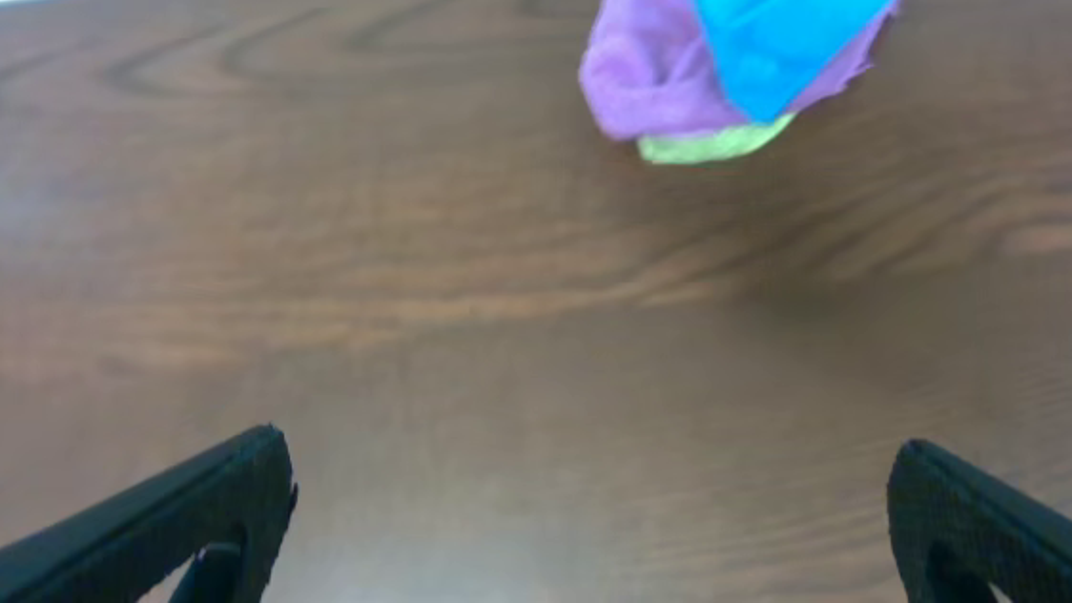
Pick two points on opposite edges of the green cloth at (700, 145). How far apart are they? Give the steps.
Real size: about 9.1 cm
Endpoints: (641, 154), (777, 134)
Size in the image = sqrt((777 - 641)^2 + (154 - 134)^2) = 137 px
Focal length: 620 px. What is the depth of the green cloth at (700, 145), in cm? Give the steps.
Depth = focal length * real size / size in the image = 620 * 9.1 / 137 = 41.2 cm
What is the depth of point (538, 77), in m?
0.453
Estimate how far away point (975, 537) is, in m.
0.075
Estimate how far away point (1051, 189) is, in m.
0.388
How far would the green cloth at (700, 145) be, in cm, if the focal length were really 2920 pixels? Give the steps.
Depth = focal length * real size / size in the image = 2920 * 9.1 / 137 = 194.0 cm
